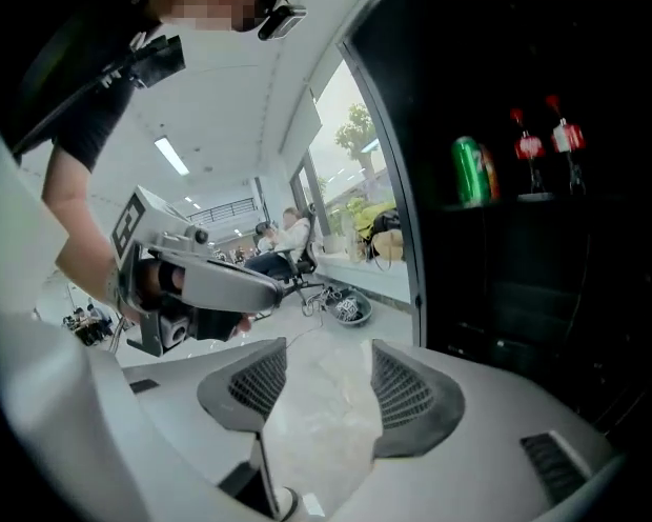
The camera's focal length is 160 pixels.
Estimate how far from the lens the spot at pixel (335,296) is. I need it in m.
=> Approximately 1.328 m.
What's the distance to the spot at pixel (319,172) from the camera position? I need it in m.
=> Approximately 2.131 m.
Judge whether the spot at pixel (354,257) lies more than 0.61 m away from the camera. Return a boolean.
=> True
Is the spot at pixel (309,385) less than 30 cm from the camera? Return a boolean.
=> False
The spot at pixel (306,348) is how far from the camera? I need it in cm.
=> Approximately 100.4 cm.
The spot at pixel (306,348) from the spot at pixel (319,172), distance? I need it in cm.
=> Approximately 220.5 cm.
